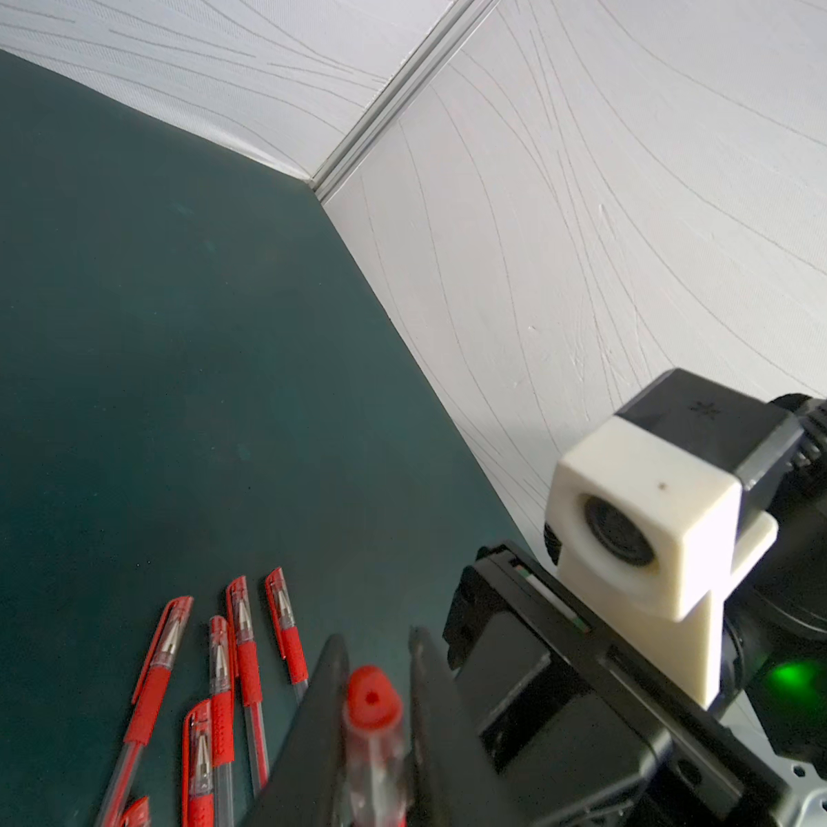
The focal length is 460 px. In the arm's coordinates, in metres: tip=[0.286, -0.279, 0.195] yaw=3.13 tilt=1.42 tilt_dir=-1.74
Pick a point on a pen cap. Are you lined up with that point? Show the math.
Pen cap: pixel (374, 710)
Where the gripper would land if lowered vertically: (48, 816)
Offset right in the picture ~ -0.012 m, after correcting for the viewing angle (in raw pixels, the point is right of the landing spot)
Offset up in the picture ~ -0.014 m, after correcting for the viewing angle (in raw pixels, the point is above the landing spot)
Picture right, in the arm's axes = (cos(yaw), sin(yaw)) = (cos(3.13), sin(3.13)) = (-1.000, 0.012)
Picture up, in the arm's axes = (-sin(yaw), cos(yaw)) = (-0.012, -1.000)
Move = offset right * picture right + offset up * picture up = -0.012 * (-1.000, 0.012) + (-0.014) * (-0.012, -1.000) = (0.012, 0.014) m
Target = tip + move = (0.286, -0.279) + (0.012, 0.014) = (0.298, -0.265) m
Length of the move = sqrt(0.012**2 + 0.014**2) = 0.018 m
Lined up (within 0.02 m)? 0.018 < 0.02, so yes
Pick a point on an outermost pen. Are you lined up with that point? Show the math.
Outermost pen: pixel (154, 679)
Where the gripper would land if lowered vertically: (48, 816)
Offset right in the picture ~ 0.019 m
Offset up in the picture ~ 0.049 m
Picture right, in the arm's axes = (cos(yaw), sin(yaw)) = (cos(3.13), sin(3.13)) = (-1.000, 0.012)
Picture up, in the arm's axes = (-sin(yaw), cos(yaw)) = (-0.012, -1.000)
Move = offset right * picture right + offset up * picture up = 0.019 * (-1.000, 0.012) + 0.049 * (-0.012, -1.000) = (-0.020, -0.049) m
Target = tip + move = (0.286, -0.279) + (-0.020, -0.049) = (0.266, -0.328) m
Length of the move = sqrt((-0.020)**2 + (-0.049)**2) = 0.053 m
Lined up (within 0.02 m)? 0.053 >= 0.02, so no
